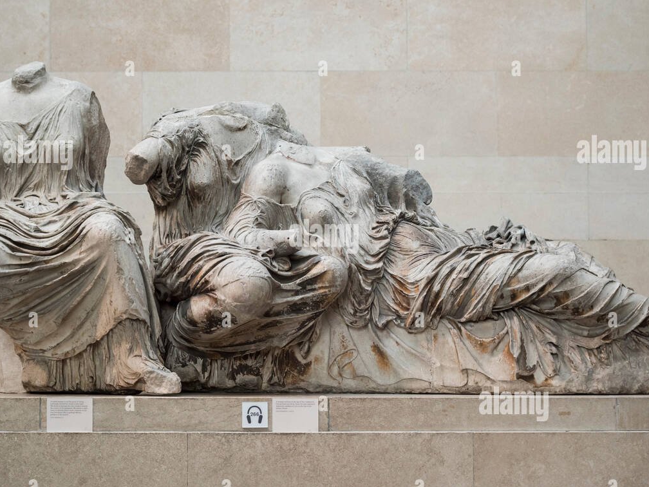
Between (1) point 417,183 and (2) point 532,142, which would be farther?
(2) point 532,142

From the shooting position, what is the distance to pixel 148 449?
570cm

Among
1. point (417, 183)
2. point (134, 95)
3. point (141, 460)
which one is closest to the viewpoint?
point (141, 460)

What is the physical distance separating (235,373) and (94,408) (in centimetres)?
85

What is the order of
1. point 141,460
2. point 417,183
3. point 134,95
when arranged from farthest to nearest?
point 134,95 > point 417,183 > point 141,460

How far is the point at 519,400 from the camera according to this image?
5.96 metres

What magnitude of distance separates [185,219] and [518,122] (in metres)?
3.62

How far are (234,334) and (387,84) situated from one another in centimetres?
376

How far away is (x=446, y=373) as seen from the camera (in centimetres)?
625

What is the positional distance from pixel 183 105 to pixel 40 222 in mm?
3375

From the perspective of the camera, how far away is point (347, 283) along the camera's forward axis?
6.30 m

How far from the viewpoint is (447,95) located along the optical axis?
30.6 ft

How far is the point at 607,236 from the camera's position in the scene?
30.1 ft

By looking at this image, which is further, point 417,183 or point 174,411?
point 417,183

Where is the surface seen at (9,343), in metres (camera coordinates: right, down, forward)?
(-1.69, 0.53, 6.22)

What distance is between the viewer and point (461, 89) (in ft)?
30.6

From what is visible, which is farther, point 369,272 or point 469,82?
point 469,82

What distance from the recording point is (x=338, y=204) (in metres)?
6.64

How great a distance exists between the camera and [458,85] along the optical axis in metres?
9.32

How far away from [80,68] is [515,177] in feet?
11.7

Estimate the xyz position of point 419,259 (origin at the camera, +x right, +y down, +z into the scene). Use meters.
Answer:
(0.53, 0.09, 6.48)

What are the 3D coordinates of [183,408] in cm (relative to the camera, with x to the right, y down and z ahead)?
(-70, 83, 578)

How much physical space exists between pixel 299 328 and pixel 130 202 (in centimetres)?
332
